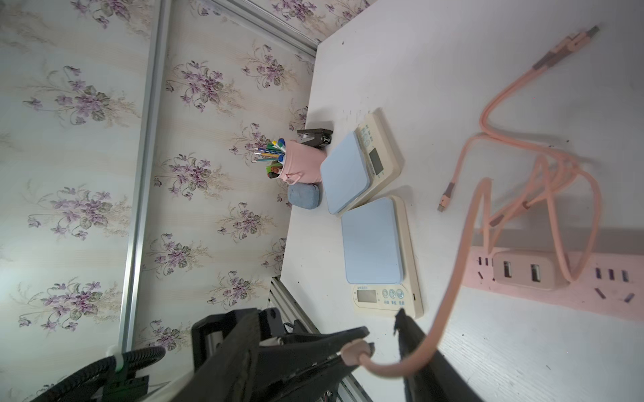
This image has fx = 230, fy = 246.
Q: Which side edge, right or left, could the plug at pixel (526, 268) reach only after the longer sideways trip?
1. left 2. right
A: 1
Q: For the plug to switch to the other side of the gripper, must it move right or left in the camera's view?
1. right 2. left
A: 2
